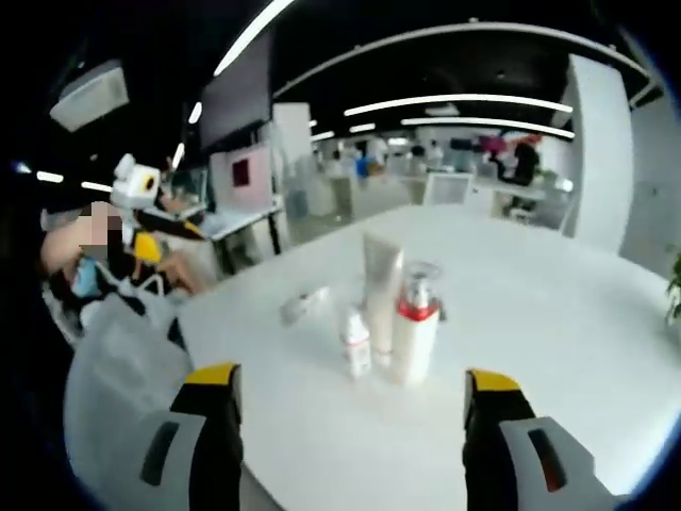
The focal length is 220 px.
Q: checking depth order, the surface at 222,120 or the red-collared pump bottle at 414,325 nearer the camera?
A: the red-collared pump bottle at 414,325
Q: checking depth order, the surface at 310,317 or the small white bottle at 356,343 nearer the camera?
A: the small white bottle at 356,343
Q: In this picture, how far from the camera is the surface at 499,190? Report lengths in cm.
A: 187.9 cm
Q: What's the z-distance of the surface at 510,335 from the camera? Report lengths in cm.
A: 30.8 cm
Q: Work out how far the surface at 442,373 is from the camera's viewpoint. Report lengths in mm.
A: 276 mm
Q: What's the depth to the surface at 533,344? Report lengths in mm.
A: 277 mm
